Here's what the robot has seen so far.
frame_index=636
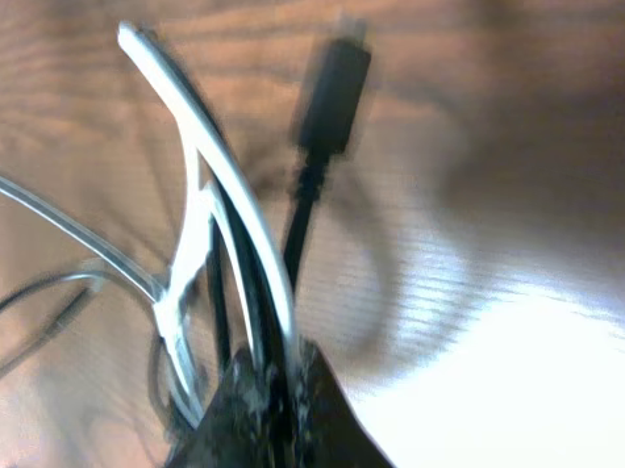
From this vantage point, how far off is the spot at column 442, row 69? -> 11.9 cm, roughly.
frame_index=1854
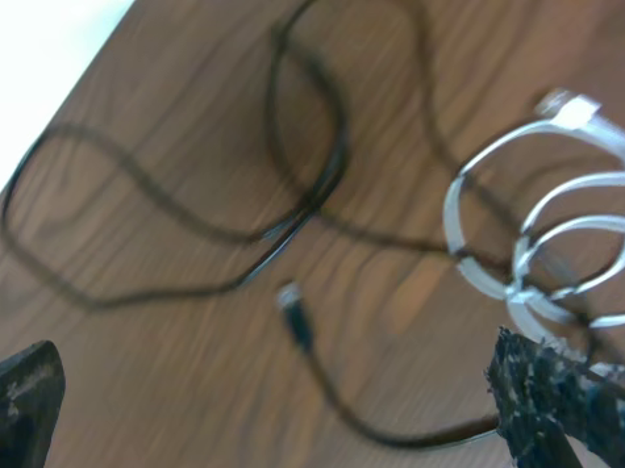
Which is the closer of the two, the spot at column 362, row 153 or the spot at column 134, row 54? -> The spot at column 362, row 153 is in front.
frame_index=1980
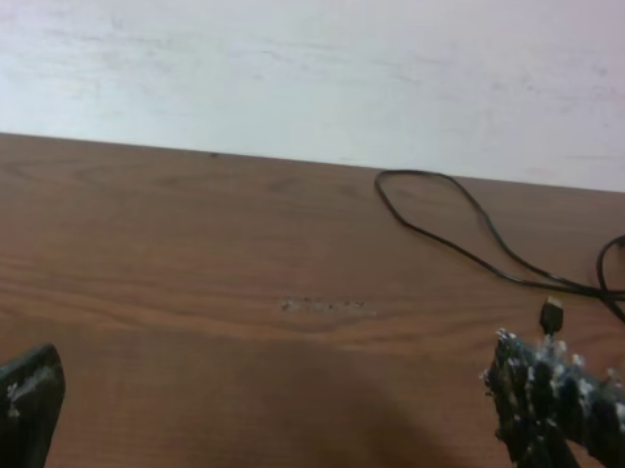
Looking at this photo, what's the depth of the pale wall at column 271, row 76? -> Approximately 55.3 cm.
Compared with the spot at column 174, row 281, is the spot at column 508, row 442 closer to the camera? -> Yep
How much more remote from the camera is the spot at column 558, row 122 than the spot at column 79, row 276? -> Depth difference is 26.3 cm.
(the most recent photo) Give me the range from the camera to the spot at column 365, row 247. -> Its depth is about 44.8 cm.
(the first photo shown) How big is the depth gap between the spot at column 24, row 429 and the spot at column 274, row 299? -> Just about 33.4 cm.
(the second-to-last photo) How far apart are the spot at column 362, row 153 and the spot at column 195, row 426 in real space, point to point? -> They're about 22.3 cm apart.
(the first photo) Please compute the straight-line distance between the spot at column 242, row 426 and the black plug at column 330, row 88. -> I'd say 8.5 cm.
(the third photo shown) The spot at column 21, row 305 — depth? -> Roughly 30.9 cm from the viewpoint.
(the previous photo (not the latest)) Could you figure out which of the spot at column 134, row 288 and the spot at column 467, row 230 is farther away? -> My answer is the spot at column 134, row 288.
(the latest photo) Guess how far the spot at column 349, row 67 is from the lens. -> Approximately 55.3 cm.
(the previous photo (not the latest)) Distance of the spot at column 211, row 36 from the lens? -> The camera is 35.0 cm from the spot at column 211, row 36.
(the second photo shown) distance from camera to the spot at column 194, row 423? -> The camera is 29.1 cm from the spot at column 194, row 423.
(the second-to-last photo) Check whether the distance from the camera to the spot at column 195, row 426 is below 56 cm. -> Yep
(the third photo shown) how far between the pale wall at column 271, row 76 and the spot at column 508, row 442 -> About 53.3 cm apart.
